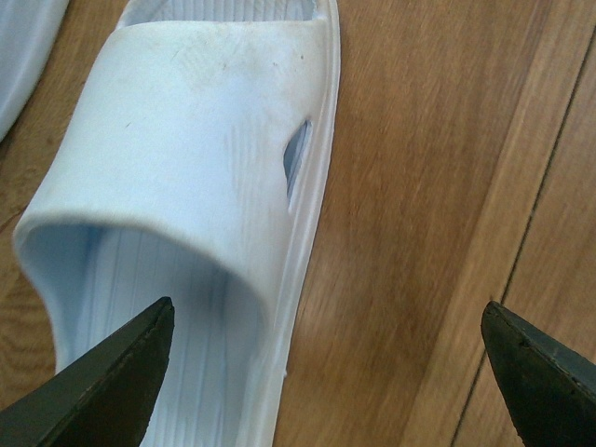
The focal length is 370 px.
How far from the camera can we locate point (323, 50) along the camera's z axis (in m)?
0.14

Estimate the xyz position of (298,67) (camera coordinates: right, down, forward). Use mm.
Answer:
(0, -55, 126)

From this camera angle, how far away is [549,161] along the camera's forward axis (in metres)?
0.14

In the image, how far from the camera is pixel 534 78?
0.468ft

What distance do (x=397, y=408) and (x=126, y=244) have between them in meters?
0.12

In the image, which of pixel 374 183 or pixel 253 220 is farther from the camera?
pixel 374 183

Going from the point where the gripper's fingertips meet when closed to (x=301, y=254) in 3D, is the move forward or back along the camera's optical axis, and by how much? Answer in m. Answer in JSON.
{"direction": "forward", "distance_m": 0.038}

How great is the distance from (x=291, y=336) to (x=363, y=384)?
3.2cm

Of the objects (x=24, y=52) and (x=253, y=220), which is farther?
(x=24, y=52)

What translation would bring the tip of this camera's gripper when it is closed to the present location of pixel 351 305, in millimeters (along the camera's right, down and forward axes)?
(12, 7, 39)

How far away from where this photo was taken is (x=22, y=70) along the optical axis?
0.562 feet

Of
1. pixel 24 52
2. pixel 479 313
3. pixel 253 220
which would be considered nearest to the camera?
pixel 253 220

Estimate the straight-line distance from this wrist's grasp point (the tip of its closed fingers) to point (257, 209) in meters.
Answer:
0.03

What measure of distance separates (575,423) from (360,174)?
0.324 ft

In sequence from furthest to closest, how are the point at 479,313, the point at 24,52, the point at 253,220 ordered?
the point at 24,52 > the point at 479,313 > the point at 253,220

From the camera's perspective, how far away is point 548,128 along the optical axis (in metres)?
0.14

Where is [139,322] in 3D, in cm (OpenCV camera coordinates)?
(-3.6, 2.2, 8.4)

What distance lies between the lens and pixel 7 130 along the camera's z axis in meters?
0.18

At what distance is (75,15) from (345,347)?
196mm

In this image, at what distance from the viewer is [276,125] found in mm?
113

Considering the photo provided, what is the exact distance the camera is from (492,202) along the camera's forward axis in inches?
5.35

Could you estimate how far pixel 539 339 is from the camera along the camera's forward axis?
0.268ft

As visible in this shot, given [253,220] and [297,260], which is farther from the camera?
[297,260]

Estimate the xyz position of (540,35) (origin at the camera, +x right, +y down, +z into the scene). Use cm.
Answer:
(9.5, -7.6, 14.5)

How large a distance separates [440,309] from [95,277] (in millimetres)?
134

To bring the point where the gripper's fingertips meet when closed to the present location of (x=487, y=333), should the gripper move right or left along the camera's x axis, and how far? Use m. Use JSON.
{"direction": "right", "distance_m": 0.043}

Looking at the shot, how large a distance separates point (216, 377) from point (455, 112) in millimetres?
137
